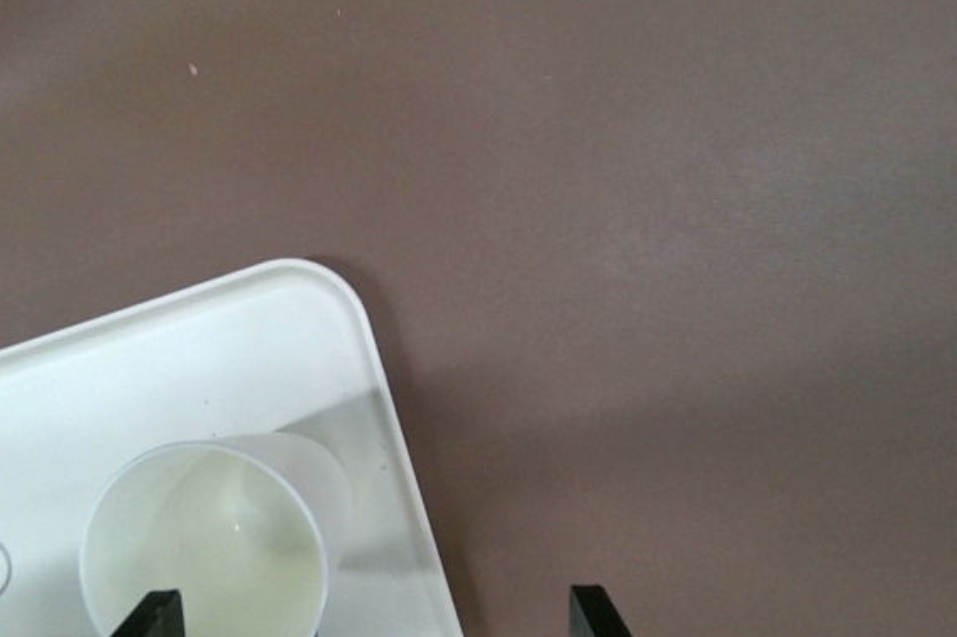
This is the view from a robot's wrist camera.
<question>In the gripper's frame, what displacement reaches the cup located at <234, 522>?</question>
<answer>left 6.6 centimeters, down 2.1 centimeters, forward 11.0 centimeters</answer>
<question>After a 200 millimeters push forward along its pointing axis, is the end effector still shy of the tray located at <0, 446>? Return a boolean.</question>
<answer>false</answer>
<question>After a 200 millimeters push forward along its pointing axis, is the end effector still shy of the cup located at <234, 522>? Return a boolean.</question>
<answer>false</answer>
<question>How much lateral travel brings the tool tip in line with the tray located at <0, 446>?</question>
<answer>left 17.3 centimeters</answer>
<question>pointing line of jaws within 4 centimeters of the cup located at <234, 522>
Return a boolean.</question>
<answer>false</answer>
